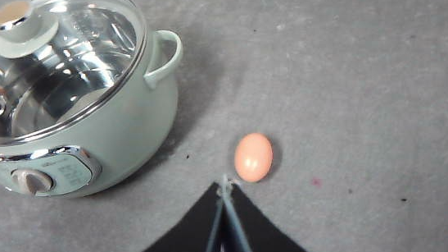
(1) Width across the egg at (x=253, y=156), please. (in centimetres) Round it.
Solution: About 4 centimetres, judging by the image.
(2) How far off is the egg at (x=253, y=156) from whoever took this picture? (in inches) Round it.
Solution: Close to 16 inches.
